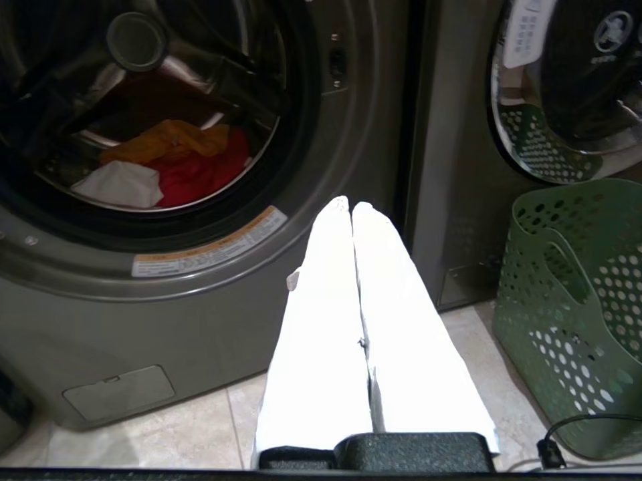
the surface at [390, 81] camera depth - 59.2cm
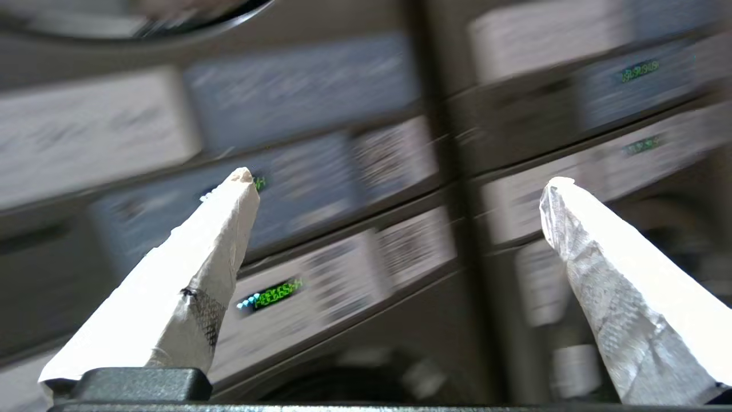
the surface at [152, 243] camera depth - 37.4cm
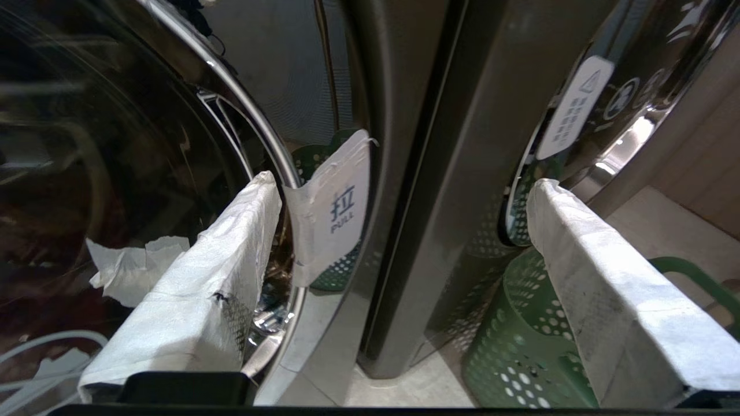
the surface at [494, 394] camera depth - 59.8cm
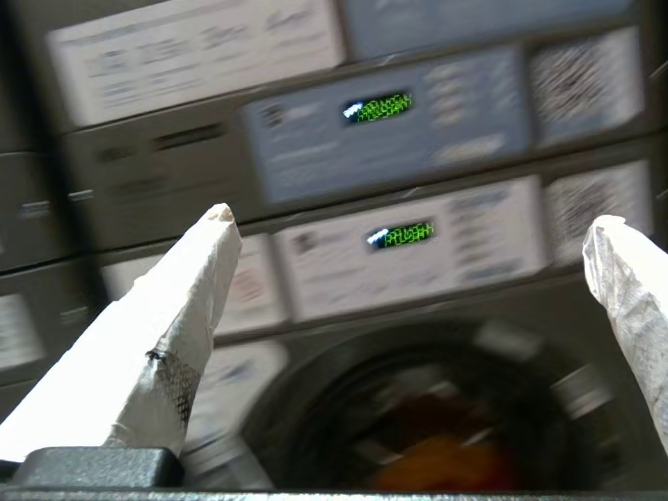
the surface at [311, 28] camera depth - 43.9cm
